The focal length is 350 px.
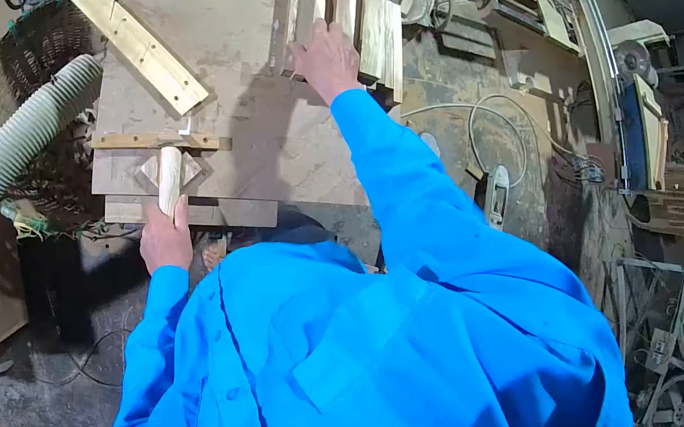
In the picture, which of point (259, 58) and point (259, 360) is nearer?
point (259, 360)

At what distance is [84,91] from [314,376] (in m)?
0.893

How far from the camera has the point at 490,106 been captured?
6.235 ft

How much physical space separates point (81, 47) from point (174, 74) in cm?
83.4

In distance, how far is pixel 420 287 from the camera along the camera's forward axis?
0.240 m

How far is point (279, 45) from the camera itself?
2.060 ft

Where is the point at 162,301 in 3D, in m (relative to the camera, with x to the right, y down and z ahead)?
(-0.268, 0.133, 0.456)

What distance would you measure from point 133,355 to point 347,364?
34.2 centimetres

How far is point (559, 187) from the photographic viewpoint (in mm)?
2088

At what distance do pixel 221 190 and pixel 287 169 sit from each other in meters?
0.128

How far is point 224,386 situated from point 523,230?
2154mm

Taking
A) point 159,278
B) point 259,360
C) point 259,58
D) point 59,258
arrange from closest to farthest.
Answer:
point 259,360, point 159,278, point 259,58, point 59,258

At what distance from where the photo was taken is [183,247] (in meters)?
0.527

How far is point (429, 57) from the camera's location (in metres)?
1.731

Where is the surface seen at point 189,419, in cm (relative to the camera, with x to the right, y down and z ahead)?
(-12.5, 18.0, 23.8)

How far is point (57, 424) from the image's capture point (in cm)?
108.9

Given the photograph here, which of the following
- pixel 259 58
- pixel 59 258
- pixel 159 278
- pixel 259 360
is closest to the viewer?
pixel 259 360

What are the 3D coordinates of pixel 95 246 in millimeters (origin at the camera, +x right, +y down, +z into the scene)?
(-1024, 128, 1171)

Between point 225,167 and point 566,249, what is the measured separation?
2.456m

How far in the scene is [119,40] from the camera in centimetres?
50.3

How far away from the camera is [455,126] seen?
1.802m

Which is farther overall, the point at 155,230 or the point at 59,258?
the point at 59,258

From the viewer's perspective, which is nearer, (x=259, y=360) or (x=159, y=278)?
(x=259, y=360)
